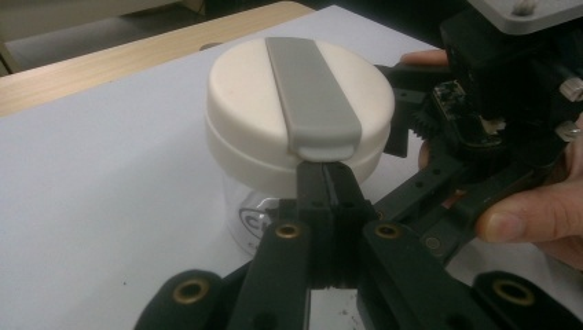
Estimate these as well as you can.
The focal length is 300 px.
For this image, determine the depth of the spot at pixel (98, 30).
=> 67.1 inches
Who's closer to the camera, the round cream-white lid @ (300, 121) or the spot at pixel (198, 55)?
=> The round cream-white lid @ (300, 121)
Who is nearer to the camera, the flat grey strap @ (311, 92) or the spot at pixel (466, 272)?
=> The flat grey strap @ (311, 92)
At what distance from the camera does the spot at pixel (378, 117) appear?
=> 4.4 inches
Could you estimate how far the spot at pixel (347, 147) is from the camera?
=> 3.5 inches
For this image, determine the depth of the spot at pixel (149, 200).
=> 8.2 inches
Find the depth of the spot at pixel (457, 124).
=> 5.0 inches
